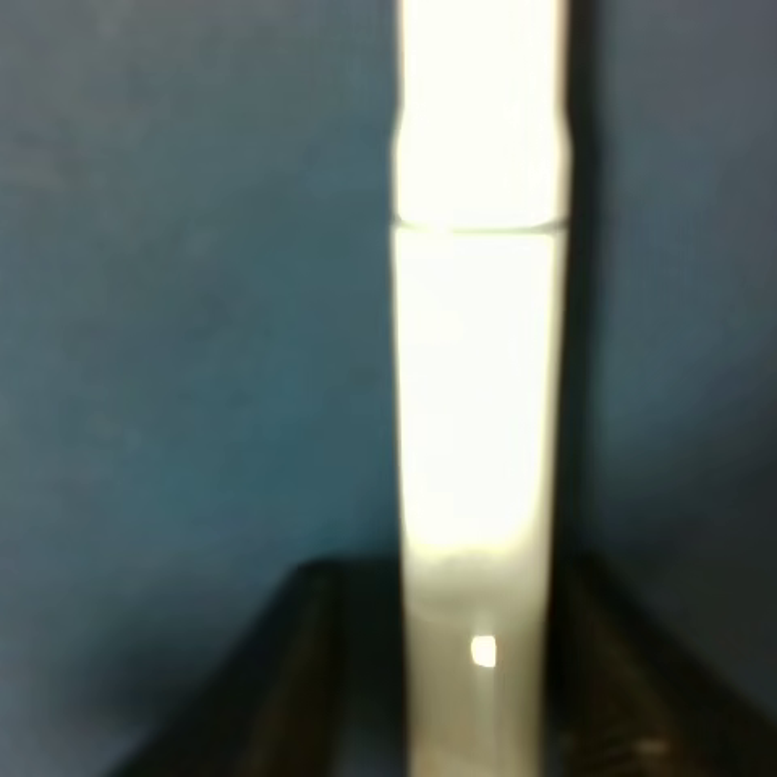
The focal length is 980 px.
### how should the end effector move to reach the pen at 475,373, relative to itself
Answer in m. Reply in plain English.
To get to the pen at 475,373: 0.003 metres to the right, 0.042 metres up and 0.017 metres back.

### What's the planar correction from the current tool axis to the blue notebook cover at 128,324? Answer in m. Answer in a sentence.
Move 0.034 metres to the left and 0.042 metres up to align with the blue notebook cover at 128,324.

